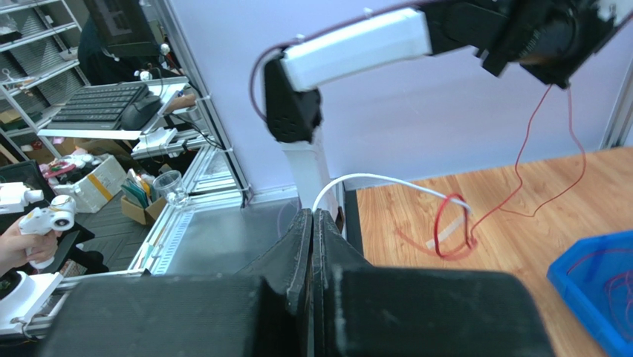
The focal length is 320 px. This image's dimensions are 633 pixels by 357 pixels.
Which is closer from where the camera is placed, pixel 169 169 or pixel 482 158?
pixel 482 158

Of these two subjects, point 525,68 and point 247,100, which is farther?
point 247,100

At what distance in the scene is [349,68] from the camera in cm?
40.2

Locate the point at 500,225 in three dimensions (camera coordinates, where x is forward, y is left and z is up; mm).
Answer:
(696, -411, -109)

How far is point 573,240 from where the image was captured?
627 millimetres

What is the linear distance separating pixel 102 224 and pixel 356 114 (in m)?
2.482

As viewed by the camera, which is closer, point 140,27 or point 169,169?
point 140,27

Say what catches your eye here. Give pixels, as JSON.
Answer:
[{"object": "white cable", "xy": [362, 175]}]

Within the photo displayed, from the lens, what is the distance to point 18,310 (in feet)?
2.479

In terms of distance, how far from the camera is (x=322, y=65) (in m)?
0.407

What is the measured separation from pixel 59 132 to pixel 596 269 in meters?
1.172

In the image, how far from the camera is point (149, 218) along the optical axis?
7.488ft

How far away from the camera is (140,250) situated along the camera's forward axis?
0.905 metres

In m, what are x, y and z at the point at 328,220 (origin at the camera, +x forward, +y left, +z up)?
(0.120, -0.006, -0.017)

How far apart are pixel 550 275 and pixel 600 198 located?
29.3 cm

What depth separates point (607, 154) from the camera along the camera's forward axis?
0.791m

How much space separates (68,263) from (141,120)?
1082mm

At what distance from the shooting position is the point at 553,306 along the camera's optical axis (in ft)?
1.771
